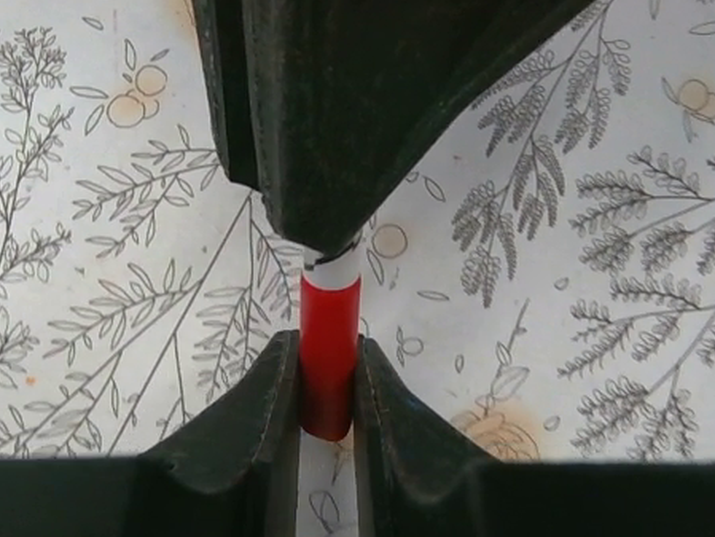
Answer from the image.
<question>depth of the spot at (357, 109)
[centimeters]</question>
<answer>Roughly 7.7 cm</answer>
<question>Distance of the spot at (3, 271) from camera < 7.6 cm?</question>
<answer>No</answer>
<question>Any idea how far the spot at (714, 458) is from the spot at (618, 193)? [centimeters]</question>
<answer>Roughly 7.7 cm</answer>
